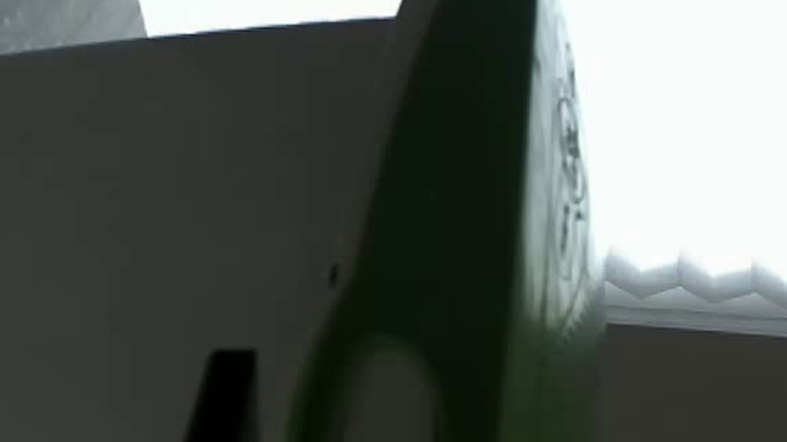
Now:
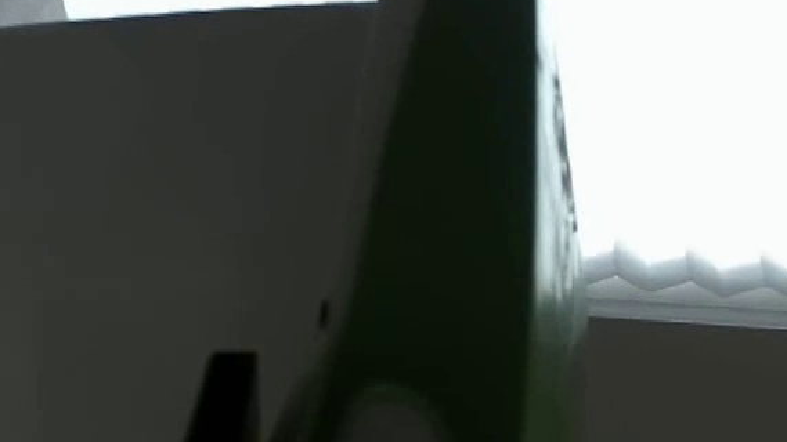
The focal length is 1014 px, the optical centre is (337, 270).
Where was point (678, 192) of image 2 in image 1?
[744, 204]
